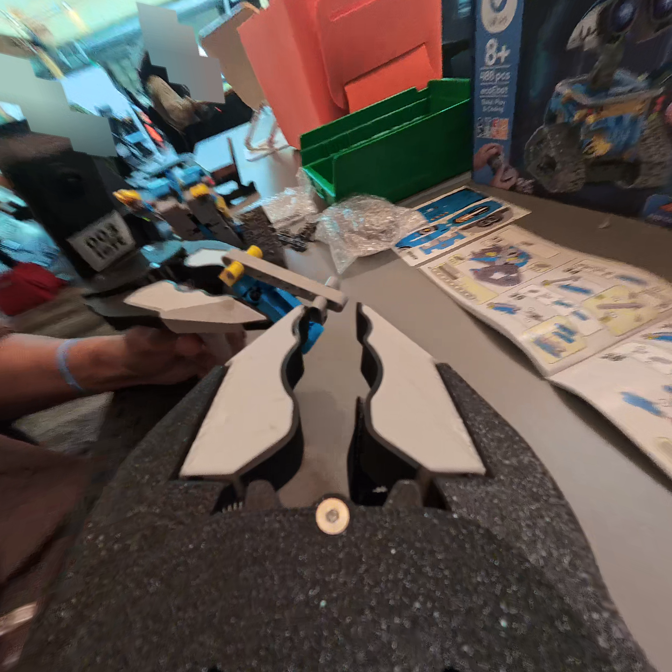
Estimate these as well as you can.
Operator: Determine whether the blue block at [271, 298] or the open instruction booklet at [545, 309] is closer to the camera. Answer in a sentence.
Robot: Checking the blue block at [271, 298] against the open instruction booklet at [545, 309], the one with less depth is the blue block.
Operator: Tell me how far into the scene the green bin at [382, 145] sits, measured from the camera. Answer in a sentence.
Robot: The camera is separated from the green bin at [382, 145] by 398 millimeters.
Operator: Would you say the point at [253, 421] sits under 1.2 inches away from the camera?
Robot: no
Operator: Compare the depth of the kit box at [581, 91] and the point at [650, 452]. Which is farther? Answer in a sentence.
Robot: Checking the kit box at [581, 91] against the point at [650, 452], the farther from the camera turns out to be the kit box at [581, 91].
